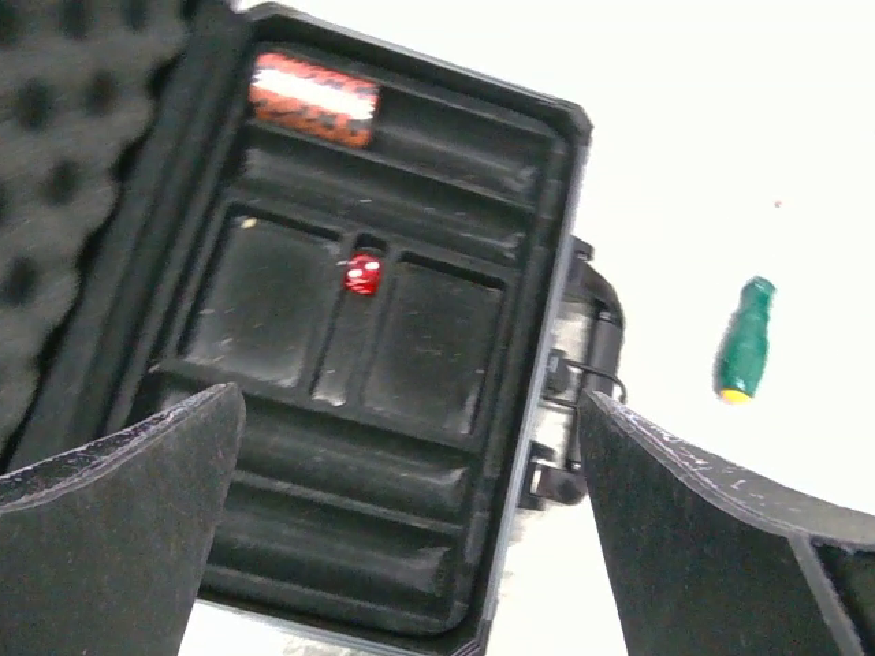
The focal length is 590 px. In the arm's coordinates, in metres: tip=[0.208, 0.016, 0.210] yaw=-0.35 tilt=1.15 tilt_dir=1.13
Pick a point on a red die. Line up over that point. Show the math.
Red die: pixel (362, 269)
Where the gripper would land: (358, 445)
Offset right in the picture ≈ -0.002 m
Offset up in the picture ≈ 0.098 m
Picture right, in the arm's axes = (cos(yaw), sin(yaw)) = (cos(-0.35), sin(-0.35)) = (0.939, -0.343)
Picture up, in the arm's axes = (-sin(yaw), cos(yaw)) = (0.343, 0.939)
Move = offset right * picture right + offset up * picture up = -0.002 * (0.939, -0.343) + 0.098 * (0.343, 0.939) = (0.032, 0.093) m
New position = tip + move = (0.208, 0.016) + (0.032, 0.093) = (0.240, 0.109) m
Distance to move = sqrt(0.032^2 + 0.093^2) = 0.098 m
Lined up before moving (within 0.02 m)? 0.098 >= 0.02, so no
